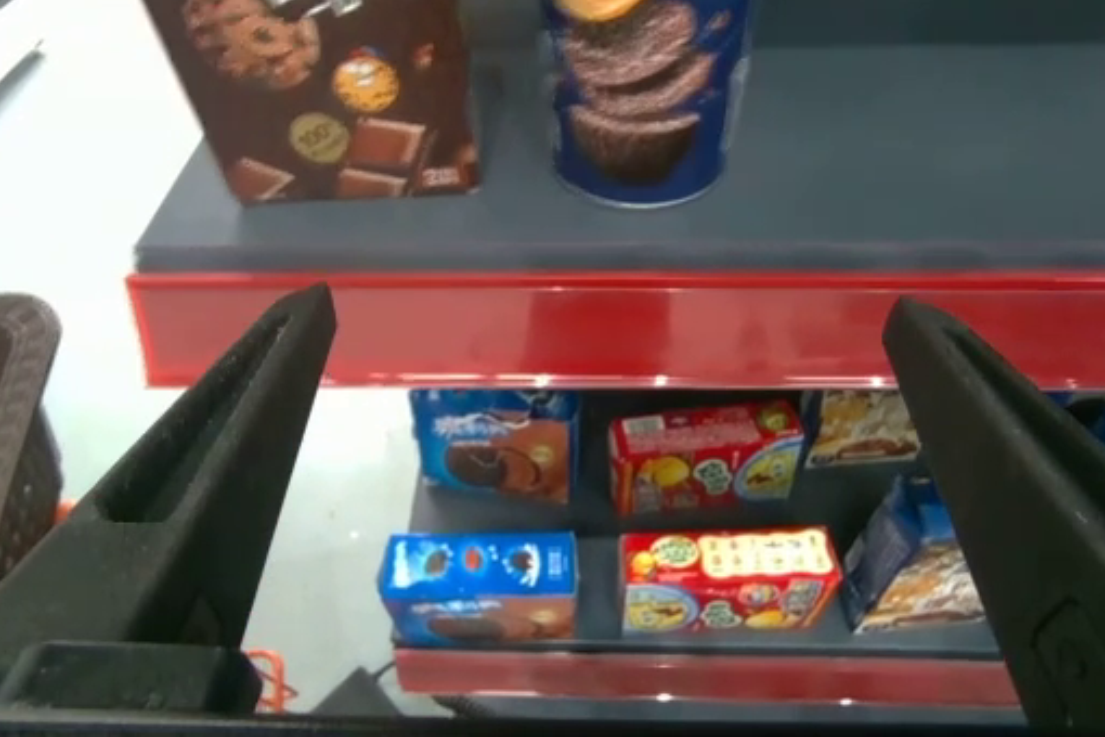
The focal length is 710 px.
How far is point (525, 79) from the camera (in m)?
0.284
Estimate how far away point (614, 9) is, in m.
0.185
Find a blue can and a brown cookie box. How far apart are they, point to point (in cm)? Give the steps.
Blue can: pixel (644, 87), depth ≈ 20.2 cm
Brown cookie box: pixel (315, 66), depth ≈ 20.2 cm
Difference across the image ≈ 9.4 cm
Depth difference = 20.2 - 20.2 = 0.0 cm
Straight-line distance = √(difference across the image² + depth difference²) = √(9.4² + 0.0²) = 9.4 cm
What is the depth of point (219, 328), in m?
0.228
